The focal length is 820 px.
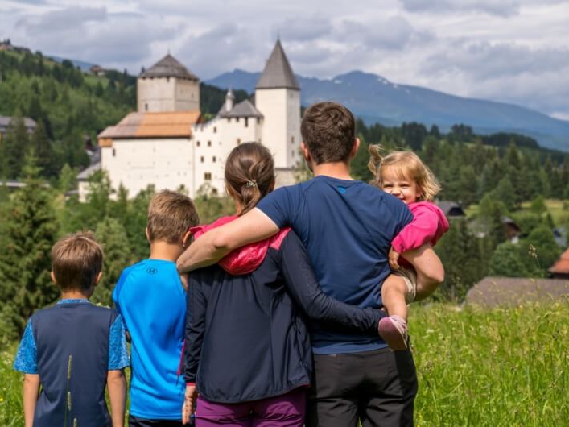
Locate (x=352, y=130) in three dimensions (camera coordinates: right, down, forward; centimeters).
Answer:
(25, -30, 297)

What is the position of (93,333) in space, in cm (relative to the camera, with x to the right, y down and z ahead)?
(-72, 45, 311)

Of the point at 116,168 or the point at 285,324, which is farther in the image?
the point at 116,168

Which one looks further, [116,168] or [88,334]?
[116,168]

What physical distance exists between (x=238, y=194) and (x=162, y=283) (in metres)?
0.50

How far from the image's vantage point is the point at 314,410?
293cm

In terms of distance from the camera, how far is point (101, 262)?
3208 millimetres

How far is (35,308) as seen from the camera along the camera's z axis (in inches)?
1029

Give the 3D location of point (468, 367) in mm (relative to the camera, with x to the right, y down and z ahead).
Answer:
(985, 824, 4404)

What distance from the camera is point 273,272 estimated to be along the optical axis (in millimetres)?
2898

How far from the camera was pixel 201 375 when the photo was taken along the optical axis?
293 cm

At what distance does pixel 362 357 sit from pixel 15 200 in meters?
26.5

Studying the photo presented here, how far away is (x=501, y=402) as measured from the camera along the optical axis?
12.7 ft

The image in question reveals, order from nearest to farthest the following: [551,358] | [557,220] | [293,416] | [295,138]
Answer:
[293,416]
[551,358]
[295,138]
[557,220]

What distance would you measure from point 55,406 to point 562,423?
2.11 m

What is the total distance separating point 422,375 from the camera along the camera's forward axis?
400 cm

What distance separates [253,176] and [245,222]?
206 mm

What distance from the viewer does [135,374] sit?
3234 mm

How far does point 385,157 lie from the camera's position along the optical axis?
3.33 metres

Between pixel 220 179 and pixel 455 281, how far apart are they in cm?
6050

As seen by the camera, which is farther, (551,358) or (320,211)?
(551,358)

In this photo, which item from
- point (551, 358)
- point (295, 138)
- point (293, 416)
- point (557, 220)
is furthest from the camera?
point (557, 220)

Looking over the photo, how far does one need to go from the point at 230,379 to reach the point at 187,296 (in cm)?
44
